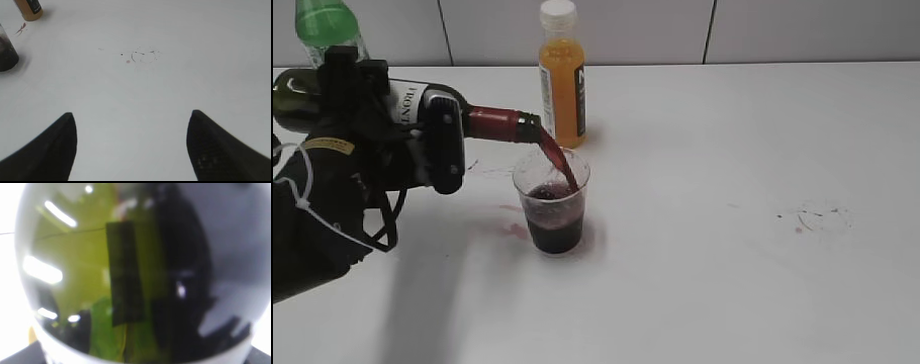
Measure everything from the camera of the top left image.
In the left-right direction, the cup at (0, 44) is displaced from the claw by 24 centimetres left.
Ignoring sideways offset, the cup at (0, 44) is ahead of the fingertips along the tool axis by 31 centimetres.
